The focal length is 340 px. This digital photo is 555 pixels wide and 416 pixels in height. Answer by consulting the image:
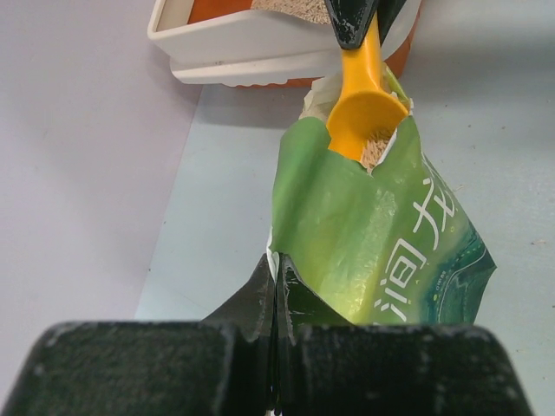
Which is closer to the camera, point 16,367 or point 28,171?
point 28,171

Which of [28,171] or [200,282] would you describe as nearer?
[28,171]

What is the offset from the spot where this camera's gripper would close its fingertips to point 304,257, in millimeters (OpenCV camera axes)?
(13, 4, 9)

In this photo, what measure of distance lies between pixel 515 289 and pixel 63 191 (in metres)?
0.584

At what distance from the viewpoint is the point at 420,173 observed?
0.198 meters

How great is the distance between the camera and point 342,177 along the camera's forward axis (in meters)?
0.176

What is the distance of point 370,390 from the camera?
0.030 meters

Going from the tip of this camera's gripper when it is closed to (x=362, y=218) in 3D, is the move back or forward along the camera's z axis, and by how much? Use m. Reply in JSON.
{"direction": "forward", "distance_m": 0.029}

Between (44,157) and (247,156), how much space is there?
0.291 meters

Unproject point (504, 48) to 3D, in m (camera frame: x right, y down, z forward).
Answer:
(0.243, -0.176, 0.364)

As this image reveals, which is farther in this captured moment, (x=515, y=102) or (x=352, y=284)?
(x=515, y=102)

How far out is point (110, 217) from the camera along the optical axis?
0.564 m

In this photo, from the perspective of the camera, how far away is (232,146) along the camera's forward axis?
1.914ft

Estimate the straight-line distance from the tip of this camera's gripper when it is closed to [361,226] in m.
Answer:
0.053

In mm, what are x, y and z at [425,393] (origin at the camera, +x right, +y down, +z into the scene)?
(13, 17, 30)

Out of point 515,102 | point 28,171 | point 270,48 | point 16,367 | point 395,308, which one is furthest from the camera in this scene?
point 16,367

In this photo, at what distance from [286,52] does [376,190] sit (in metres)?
0.275

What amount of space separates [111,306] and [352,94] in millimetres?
571

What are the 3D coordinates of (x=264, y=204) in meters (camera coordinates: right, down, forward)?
(-0.024, -0.010, 0.516)

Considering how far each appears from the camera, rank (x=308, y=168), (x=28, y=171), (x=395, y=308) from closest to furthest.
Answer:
(x=308, y=168) → (x=395, y=308) → (x=28, y=171)

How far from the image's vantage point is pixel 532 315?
11.99 inches

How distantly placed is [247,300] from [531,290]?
1.075 feet

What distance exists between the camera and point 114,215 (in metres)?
0.569

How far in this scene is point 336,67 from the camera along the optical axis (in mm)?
357

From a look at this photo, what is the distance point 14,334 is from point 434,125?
638mm

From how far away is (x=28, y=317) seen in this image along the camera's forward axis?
1.630 feet

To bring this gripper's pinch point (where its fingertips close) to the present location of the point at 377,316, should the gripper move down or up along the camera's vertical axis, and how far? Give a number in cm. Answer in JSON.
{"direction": "down", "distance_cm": 3.9}
